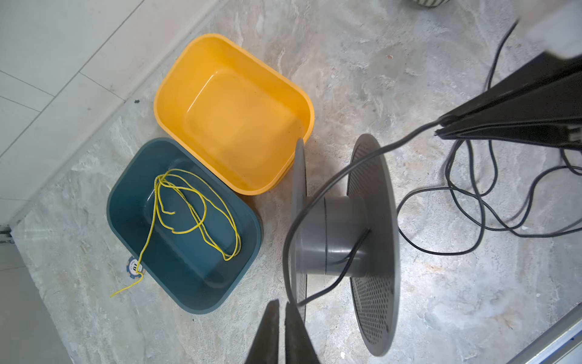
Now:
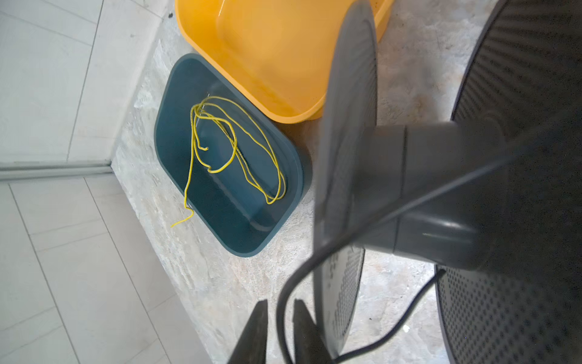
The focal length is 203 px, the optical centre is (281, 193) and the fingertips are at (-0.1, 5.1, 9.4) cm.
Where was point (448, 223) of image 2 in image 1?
[351, 251]
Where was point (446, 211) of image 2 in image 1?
[349, 244]
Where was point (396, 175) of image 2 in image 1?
[322, 225]
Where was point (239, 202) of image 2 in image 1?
[193, 262]
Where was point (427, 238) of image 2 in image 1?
[342, 262]
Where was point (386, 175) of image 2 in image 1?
[317, 224]
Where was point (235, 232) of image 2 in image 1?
[191, 291]
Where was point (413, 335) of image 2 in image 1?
[348, 359]
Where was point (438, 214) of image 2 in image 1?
[346, 246]
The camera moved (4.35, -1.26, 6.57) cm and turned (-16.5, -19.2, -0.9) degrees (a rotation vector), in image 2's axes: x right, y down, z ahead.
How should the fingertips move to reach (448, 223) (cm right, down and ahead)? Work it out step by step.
Same point in image 1: (351, 251)
Lens distortion: small, but non-square pixels can throw off triangulation
Depth by eye ≈ 9.5 cm
Right of the camera = (x - centre x) * depth / focal length = (448 - 281) * 9.5 / 203 = 7.8 cm
Down from the camera = (y - centre y) * depth / focal length = (223 - 193) * 9.5 / 203 = 1.4 cm
Offset = (right, down, depth) - fingertips = (7.8, 1.4, 9.5) - (-0.1, 5.1, 9.4) = (7.9, -3.7, 0.1) cm
Would closing now pinch that exact spot? no
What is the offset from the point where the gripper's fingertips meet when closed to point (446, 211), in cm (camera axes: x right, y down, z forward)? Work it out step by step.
Same point in image 1: (349, 244)
Lens distortion: small, but non-square pixels can throw off triangulation
Depth by eye ≈ 9.6 cm
Right of the camera = (x - centre x) * depth / focal length = (446 - 281) * 9.6 / 203 = 7.8 cm
Down from the camera = (y - centre y) * depth / focal length = (211 - 193) * 9.6 / 203 = 0.9 cm
Offset = (right, down, depth) - fingertips = (7.8, 0.9, 9.6) - (-0.1, 5.1, 9.4) = (7.9, -4.2, 0.2) cm
Would closing now pinch that exact spot? no
